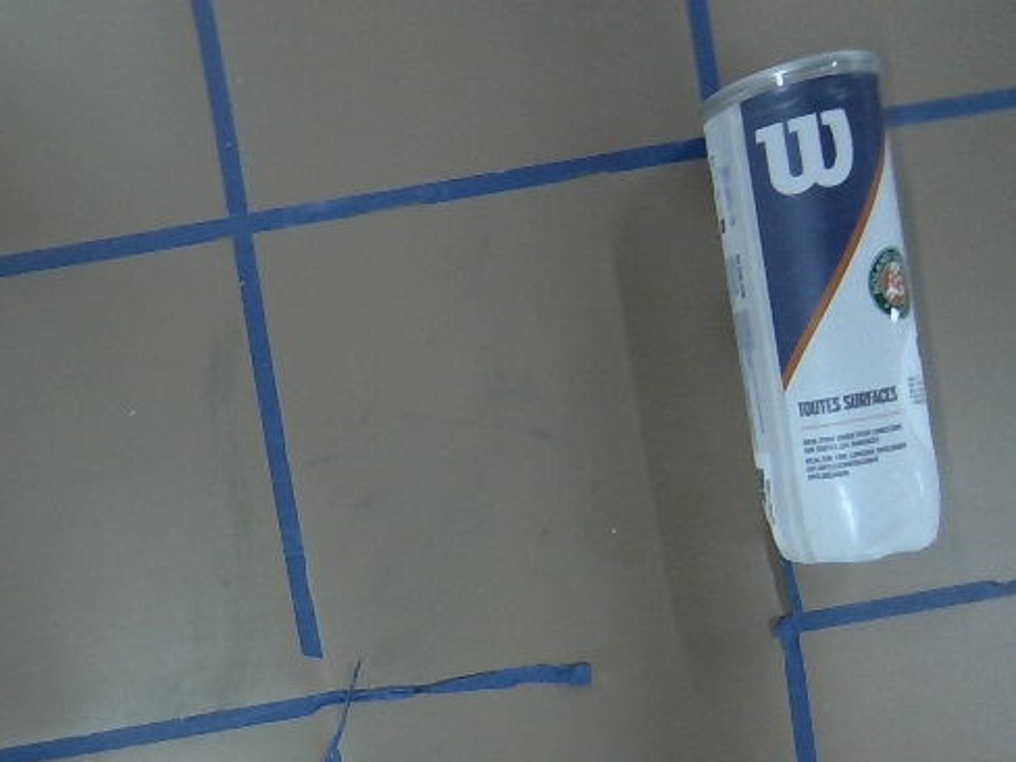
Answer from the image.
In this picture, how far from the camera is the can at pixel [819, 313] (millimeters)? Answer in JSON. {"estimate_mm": 414}
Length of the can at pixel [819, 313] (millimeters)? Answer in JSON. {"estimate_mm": 217}
